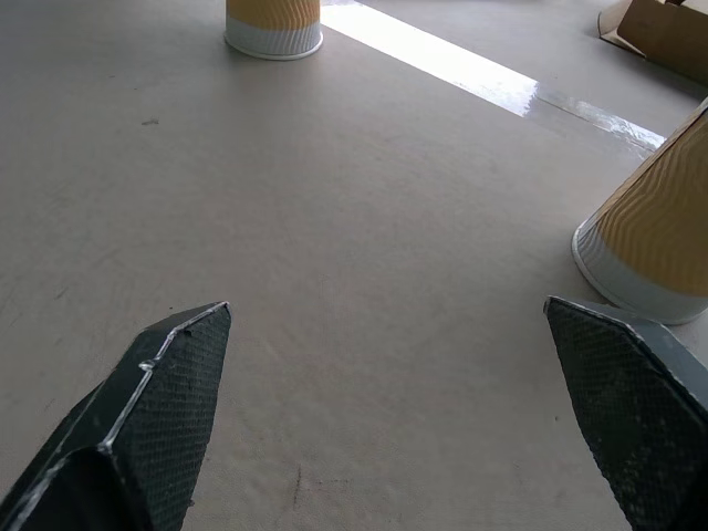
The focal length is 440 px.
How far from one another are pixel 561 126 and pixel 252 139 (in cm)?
19.8

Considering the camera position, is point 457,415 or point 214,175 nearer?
point 457,415

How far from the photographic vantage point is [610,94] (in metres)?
0.317

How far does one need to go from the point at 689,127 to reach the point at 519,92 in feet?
0.519

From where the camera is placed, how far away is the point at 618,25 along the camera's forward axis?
15.06 inches

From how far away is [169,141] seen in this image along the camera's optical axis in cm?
23.0

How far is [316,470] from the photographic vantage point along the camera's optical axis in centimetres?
13.6

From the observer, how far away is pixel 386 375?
0.159 m

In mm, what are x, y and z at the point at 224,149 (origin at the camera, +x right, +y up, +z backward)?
(-66, 62, -231)

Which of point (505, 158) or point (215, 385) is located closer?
point (215, 385)

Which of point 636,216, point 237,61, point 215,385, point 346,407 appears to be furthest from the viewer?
point 237,61

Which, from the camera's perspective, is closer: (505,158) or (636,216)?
(636,216)

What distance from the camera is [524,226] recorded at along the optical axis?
219 mm

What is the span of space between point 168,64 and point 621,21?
0.382m

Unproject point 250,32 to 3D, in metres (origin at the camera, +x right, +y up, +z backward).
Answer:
(-0.065, 0.157, -0.290)

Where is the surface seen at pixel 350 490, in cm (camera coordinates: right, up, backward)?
(0.1, -7.0, -13.4)

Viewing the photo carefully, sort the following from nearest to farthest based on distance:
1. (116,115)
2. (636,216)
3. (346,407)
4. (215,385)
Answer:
(215,385)
(346,407)
(636,216)
(116,115)

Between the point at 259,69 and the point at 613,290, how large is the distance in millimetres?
249

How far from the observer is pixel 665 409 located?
6.3 cm

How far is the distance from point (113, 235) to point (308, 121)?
0.128 m

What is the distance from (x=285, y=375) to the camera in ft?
0.510

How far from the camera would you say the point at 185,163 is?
22.0 cm

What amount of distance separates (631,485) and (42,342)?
0.174 metres
